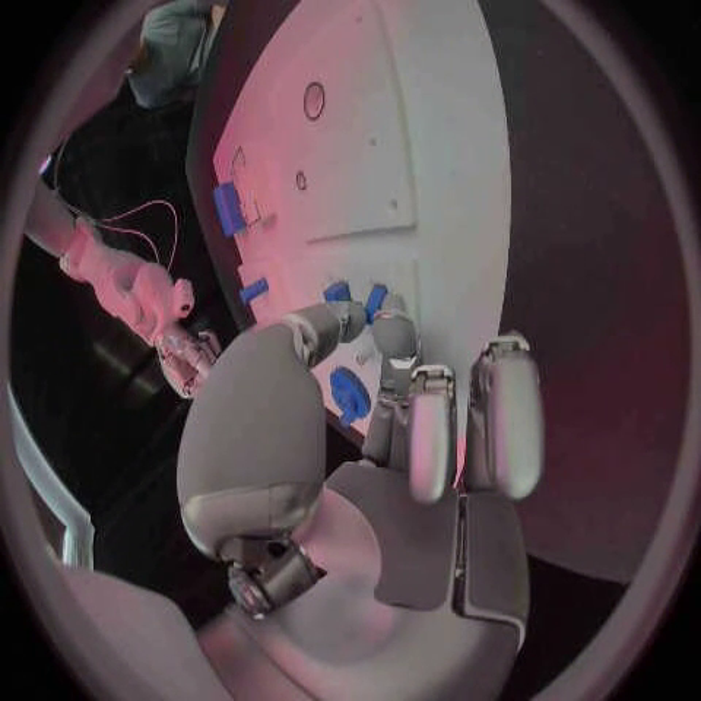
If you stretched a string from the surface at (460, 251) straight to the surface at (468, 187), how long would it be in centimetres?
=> 2.8 centimeters
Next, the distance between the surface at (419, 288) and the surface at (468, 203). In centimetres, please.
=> 5.2 centimeters
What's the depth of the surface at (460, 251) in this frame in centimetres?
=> 9.2 centimeters
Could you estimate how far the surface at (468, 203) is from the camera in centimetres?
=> 7.8 centimeters
